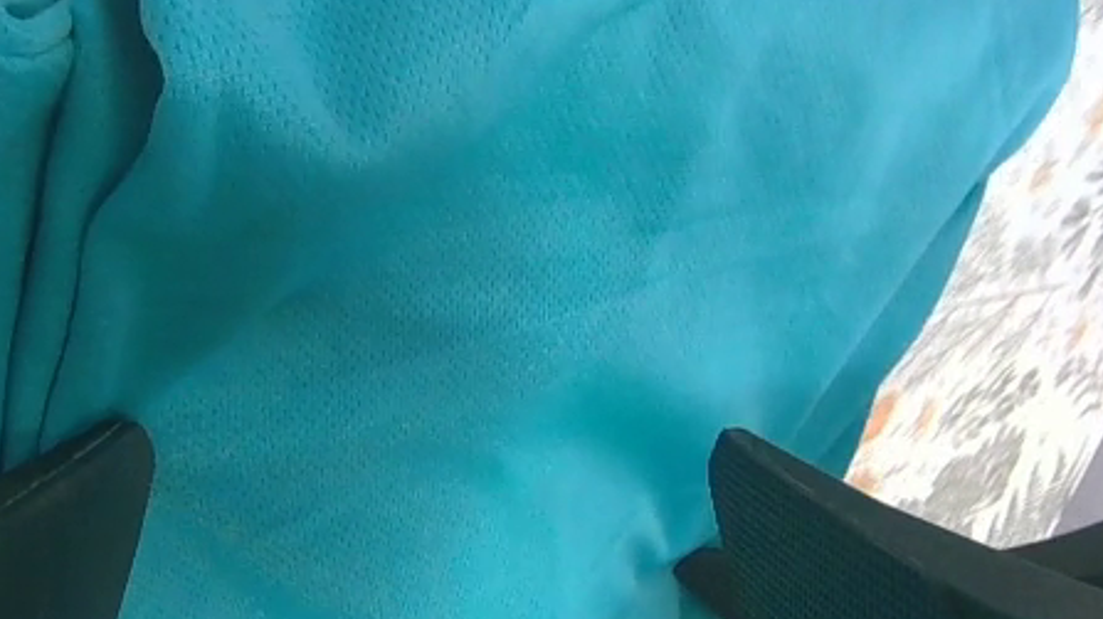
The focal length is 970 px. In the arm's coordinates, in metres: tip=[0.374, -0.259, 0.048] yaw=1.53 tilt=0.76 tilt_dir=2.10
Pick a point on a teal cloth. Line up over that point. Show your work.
Teal cloth: at (440, 196)
Spot straight below the gripper: (356, 399)
Error right in the image: about 0.014 m
Error up in the image: about 0.034 m
Image right, in the arm's axes = (cos(yaw), sin(yaw)) = (cos(1.53), sin(1.53)) = (0.041, 0.999)
Image up, in the arm's axes = (-sin(yaw), cos(yaw)) = (-0.999, 0.041)
Move = error right * image right + error up * image up = 0.014 * (0.041, 0.999) + 0.034 * (-0.999, 0.041) = (-0.033, 0.015) m
Goal = tip + move = (0.374, -0.259) + (-0.033, 0.015) = (0.341, -0.244) m
Distance to move = sqrt((-0.033)^2 + 0.015^2) = 0.036 m
Lined up already (within 0.02 m)? 0.036 >= 0.02, so no
